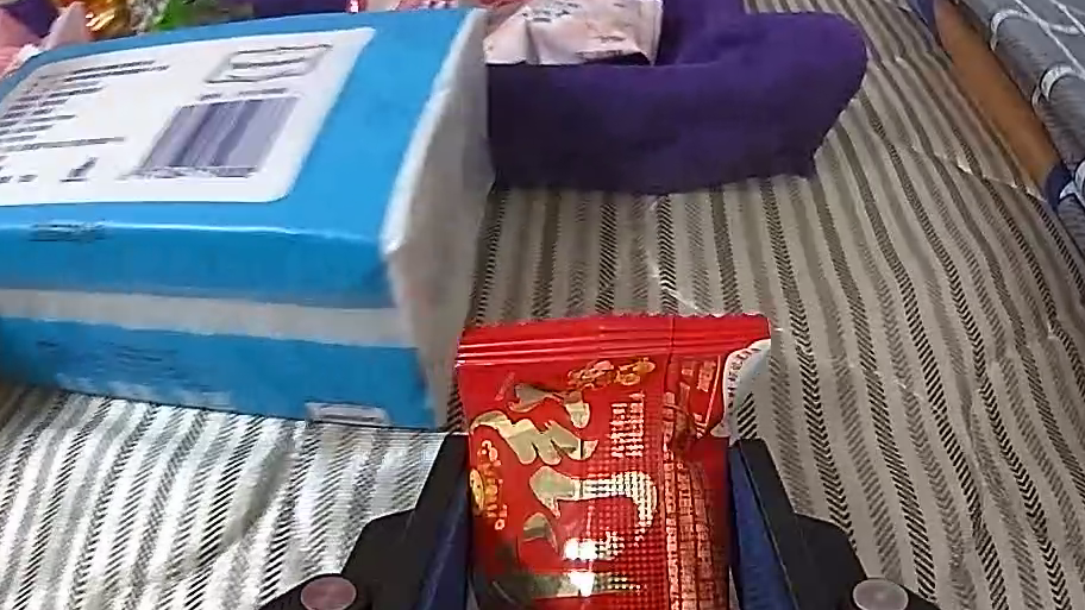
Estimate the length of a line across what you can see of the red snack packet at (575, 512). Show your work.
Physical size ≈ 3.6 cm
Edge pixels: (473, 509), (727, 518)
Size in the image = sqrt((727 - 473)^2 + (518 - 509)^2) = 254 px
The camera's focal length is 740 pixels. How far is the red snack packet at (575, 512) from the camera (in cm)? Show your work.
Distance from the camera = focal length * physical size / size in the image = 740 * 3.6 / 254 = 10.5 cm
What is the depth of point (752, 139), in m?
0.203
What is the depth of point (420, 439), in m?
0.150
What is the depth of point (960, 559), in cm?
13.0
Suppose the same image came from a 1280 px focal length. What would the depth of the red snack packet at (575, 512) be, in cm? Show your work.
Distance from the camera = focal length * physical size / size in the image = 1280 * 3.6 / 254 = 18.1 cm
